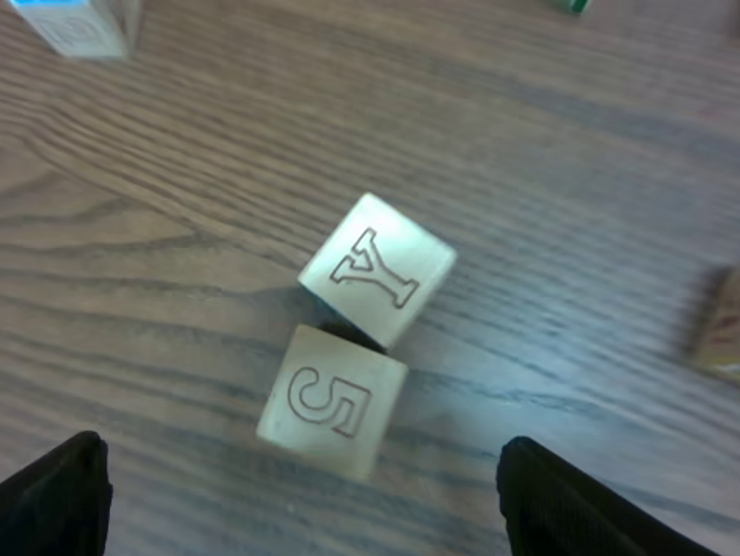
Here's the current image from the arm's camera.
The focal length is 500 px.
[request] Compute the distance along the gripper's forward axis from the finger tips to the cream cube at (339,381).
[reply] 1.3 inches or so.
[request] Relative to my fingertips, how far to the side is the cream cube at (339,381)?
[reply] It comes to 0.2 inches to the right.
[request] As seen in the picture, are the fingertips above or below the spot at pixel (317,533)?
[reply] In the picture, the fingertips are above the spot at pixel (317,533).
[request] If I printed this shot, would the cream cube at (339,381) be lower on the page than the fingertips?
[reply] No.
